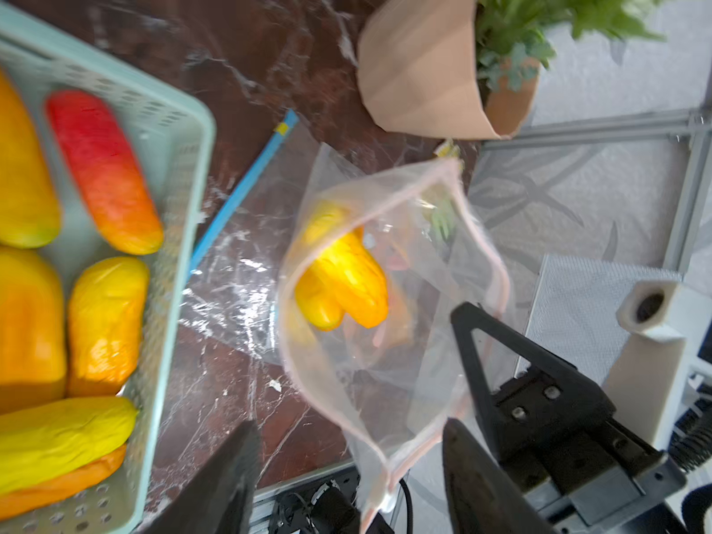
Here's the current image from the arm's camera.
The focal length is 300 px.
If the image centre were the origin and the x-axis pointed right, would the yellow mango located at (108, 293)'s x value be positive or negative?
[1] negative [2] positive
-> [1] negative
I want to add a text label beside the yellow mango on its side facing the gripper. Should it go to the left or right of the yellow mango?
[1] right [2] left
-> [1] right
